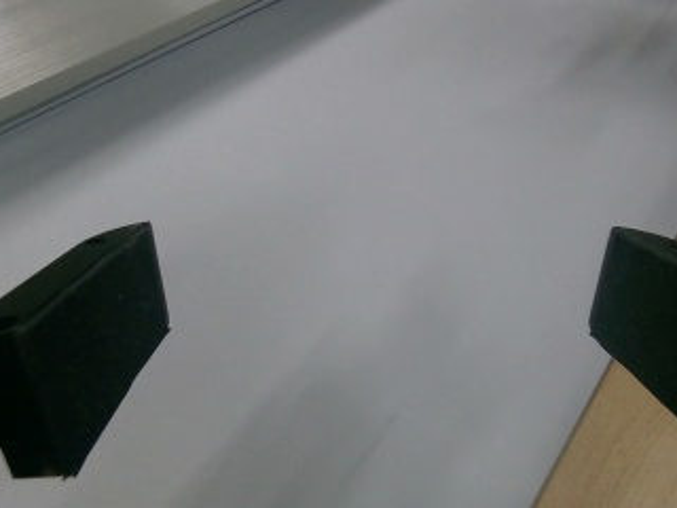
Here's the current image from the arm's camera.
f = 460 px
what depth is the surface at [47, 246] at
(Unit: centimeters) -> 17.2 centimeters
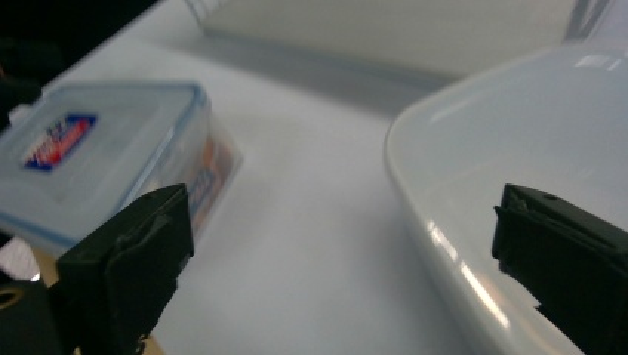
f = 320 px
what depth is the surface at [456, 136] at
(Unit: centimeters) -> 20.4 centimeters
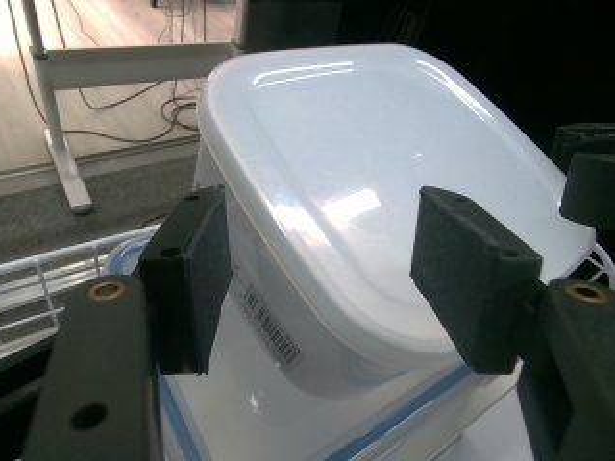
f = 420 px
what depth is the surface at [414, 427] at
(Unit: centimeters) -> 15.9 centimeters
